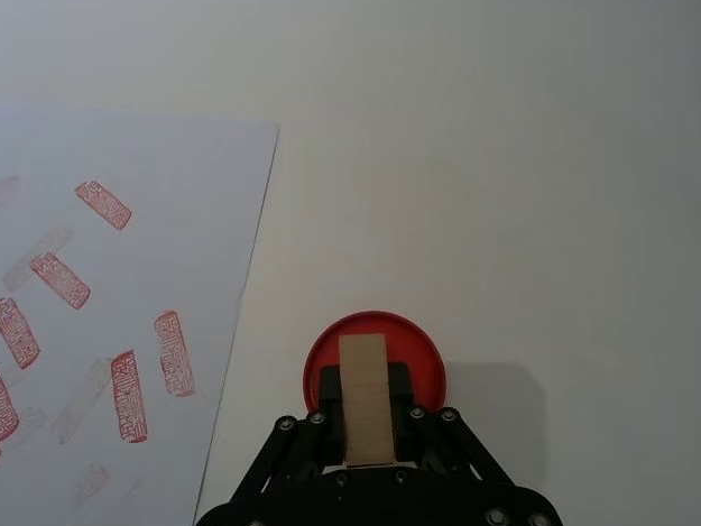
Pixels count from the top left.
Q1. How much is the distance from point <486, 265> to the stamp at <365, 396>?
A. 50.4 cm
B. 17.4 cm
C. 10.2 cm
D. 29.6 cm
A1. C. 10.2 cm

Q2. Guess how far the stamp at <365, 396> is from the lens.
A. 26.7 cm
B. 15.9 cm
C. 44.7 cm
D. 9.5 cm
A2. B. 15.9 cm

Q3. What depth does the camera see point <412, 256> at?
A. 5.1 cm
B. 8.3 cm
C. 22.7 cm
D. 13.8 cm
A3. C. 22.7 cm

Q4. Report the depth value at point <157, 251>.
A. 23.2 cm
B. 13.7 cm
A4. A. 23.2 cm

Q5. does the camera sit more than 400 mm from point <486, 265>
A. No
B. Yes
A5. A. No

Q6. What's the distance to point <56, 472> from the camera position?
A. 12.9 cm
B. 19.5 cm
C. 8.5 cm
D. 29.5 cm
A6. B. 19.5 cm

